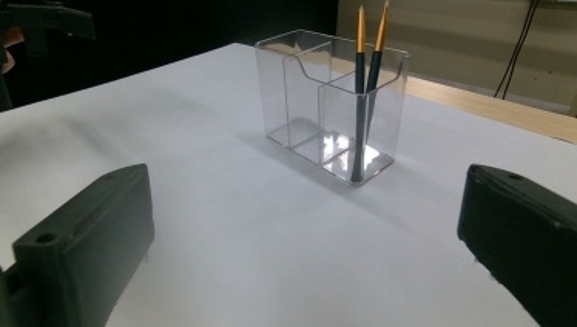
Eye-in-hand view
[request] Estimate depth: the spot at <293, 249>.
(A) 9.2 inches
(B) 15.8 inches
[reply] A
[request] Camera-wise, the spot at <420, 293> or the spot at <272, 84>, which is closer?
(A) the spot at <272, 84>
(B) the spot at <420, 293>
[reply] B
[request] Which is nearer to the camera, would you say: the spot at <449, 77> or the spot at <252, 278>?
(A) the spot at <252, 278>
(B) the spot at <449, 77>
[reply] A
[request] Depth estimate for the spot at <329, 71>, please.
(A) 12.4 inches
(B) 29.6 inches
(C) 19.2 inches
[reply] A
